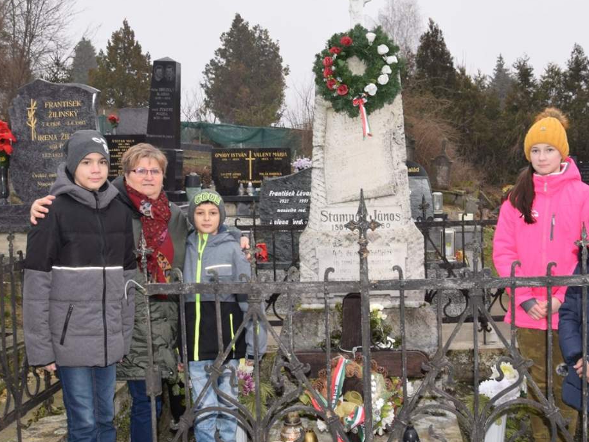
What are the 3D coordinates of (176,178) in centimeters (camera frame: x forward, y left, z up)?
(1380, 209, 76)

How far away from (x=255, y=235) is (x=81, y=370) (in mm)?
4415

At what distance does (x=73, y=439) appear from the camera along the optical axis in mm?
3689

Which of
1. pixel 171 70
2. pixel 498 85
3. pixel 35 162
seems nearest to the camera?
pixel 35 162

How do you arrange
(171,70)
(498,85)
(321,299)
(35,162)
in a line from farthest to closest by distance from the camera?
(498,85)
(171,70)
(35,162)
(321,299)

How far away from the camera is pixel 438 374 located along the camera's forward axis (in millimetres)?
2971

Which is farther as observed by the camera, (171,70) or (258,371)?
(171,70)

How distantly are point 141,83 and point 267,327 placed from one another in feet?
131

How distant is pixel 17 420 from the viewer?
3.91 m

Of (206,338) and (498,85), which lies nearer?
(206,338)

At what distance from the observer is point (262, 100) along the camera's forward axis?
4631cm

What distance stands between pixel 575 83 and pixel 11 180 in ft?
70.0

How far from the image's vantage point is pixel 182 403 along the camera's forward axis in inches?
171

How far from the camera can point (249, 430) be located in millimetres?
3137

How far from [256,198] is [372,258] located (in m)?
5.21

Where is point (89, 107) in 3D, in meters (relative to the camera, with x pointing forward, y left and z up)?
(11.22, 2.94, 1.65)

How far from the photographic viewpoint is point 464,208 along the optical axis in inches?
698

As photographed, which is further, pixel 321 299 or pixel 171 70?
pixel 171 70

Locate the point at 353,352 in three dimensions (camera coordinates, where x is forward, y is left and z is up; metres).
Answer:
(4.40, -0.34, -0.75)

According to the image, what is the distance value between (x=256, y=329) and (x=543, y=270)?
1.90 metres

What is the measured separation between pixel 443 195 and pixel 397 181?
1312cm

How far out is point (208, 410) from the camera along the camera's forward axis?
10.5 ft

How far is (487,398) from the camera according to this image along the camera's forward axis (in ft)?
13.9
